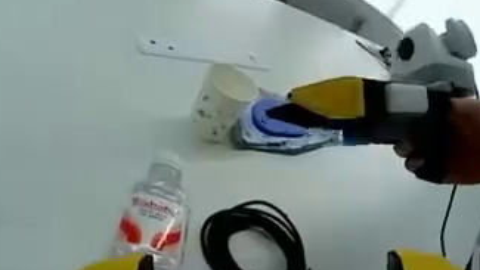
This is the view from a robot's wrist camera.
Would the paper cup @ <223, 102> make it through a 0.022 meters-wide passage?
No.
Need depth of the paper cup @ <223, 102> from the camera. Answer in m. Answer in a sentence.
The paper cup @ <223, 102> sits 0.344 meters from the camera.
Report the longest visible dimension of the paper cup @ <223, 102>. Answer in m. Answer in a sentence.
The physical length of the paper cup @ <223, 102> comes to roughly 0.101 meters.
